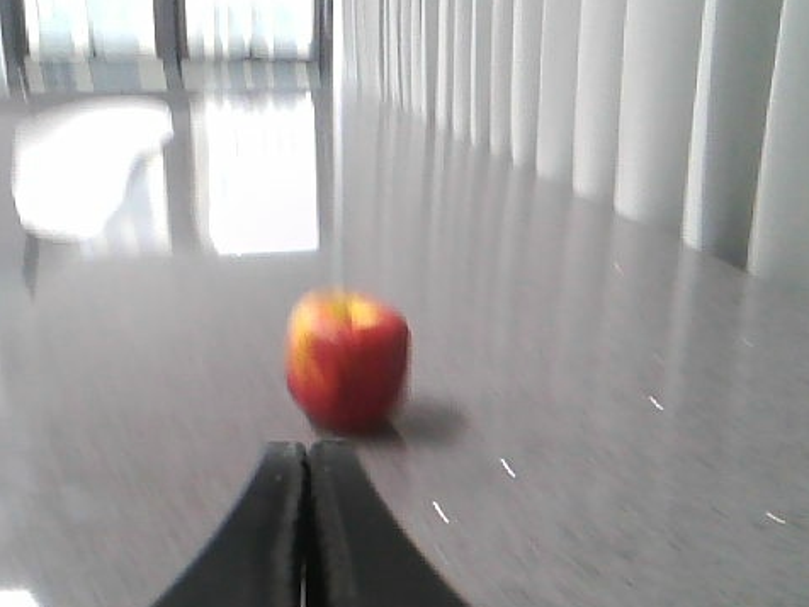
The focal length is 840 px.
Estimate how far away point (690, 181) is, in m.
0.890
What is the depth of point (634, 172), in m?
1.026
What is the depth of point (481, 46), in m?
1.502
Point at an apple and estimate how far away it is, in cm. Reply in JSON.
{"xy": [347, 357], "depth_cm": 44.8}
